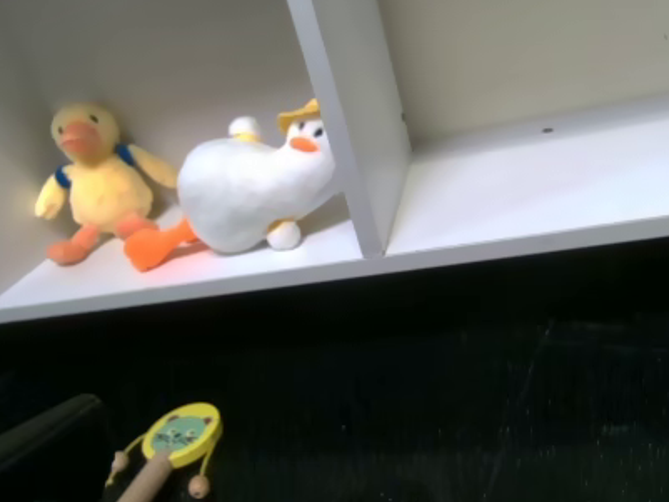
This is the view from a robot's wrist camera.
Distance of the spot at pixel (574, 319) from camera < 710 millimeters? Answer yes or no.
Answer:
Yes.
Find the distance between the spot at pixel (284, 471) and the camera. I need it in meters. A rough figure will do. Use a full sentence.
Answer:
The distance from the camera to the spot at pixel (284, 471) is 0.32 meters.
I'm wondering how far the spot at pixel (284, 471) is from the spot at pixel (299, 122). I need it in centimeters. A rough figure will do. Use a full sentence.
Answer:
Measured point to point, the spot at pixel (299, 122) and the spot at pixel (284, 471) are 21 centimeters apart.
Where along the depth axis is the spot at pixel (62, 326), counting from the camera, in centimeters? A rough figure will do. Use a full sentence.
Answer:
The range from the camera to the spot at pixel (62, 326) is 57 centimeters.
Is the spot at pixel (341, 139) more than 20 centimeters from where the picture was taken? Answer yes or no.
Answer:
Yes.
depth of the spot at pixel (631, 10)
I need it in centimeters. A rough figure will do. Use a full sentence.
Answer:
The camera is separated from the spot at pixel (631, 10) by 40 centimeters.
